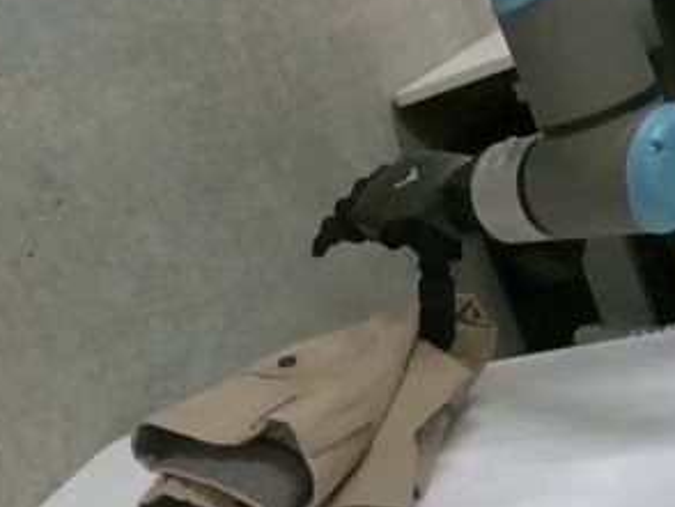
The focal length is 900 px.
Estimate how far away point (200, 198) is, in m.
1.16
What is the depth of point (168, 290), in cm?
106.7
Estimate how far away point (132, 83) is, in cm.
110.2
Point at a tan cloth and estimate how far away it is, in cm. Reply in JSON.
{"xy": [334, 425], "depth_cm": 55.3}
